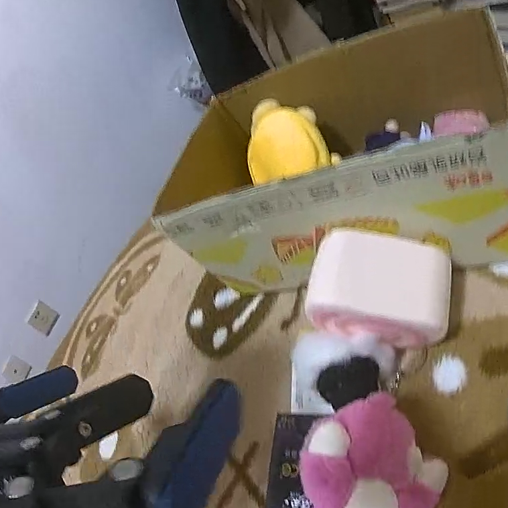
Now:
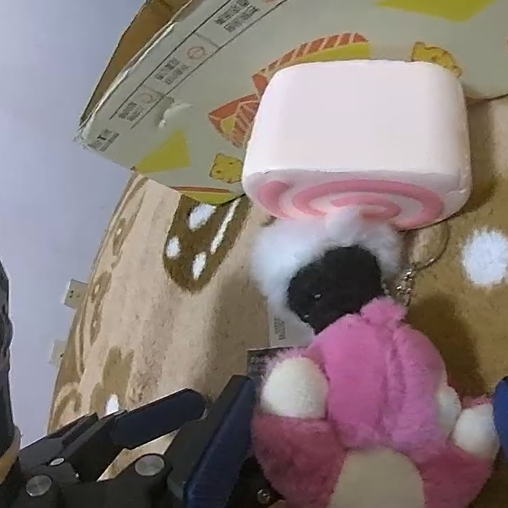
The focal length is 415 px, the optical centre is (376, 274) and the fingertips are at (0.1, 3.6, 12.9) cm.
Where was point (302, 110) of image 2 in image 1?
[353, 268]
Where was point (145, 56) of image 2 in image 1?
[249, 195]
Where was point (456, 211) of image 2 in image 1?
[434, 343]
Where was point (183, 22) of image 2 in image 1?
[287, 186]
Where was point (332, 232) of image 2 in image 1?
[356, 346]
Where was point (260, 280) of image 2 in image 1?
[297, 366]
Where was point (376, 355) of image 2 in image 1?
[379, 424]
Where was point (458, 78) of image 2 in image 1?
[450, 258]
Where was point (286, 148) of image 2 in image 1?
[338, 291]
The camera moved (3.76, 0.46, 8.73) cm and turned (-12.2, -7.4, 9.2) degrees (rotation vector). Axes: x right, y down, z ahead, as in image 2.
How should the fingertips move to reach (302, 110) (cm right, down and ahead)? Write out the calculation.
In image 1: (353, 268)
Lens distortion: significant, but it mostly cancels in the depth
Without the rotation = (353, 268) rotated by (12.2, 7.4, -9.2) degrees = (399, 178)
Disparity in x = 399 − 302 = 97 px
Pixels from centre = 399 − 376 = 23 px
Depth = (focal length × move right − pixels from centre × move ahead) ÷ disparity = (415 × 3.76 − 23 × 8.73) ÷ 97 = (1560.4 − 200.79) ÷ 97 = 1359.61 ÷ 97 = 14.0 cm
Right of the camera ≈ -2.7 cm
Down from the camera ≈ -5.9 cm
From the fingertips = (right, down, depth) − fingertips = (-2.7, -5.9, 14.0) − (0.1, 3.6, 12.9) = (-2.8, -9.5, 1.1) cm
Between the fingers? no
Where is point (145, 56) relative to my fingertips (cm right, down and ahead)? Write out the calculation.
In image 1: (249, 195)
Lens distortion: too large to triangulate
Depth by eye ≈ 12.8 cm
Right of the camera ≈ -9.1 cm
Down from the camera ≈ -8.6 cm
From the fingertips = (right, down, depth) − fingertips = (-9.1, -8.6, 12.8) − (0.1, 3.6, 12.9) = (-9.2, -12.2, -0.1) cm
Between the fingers? no
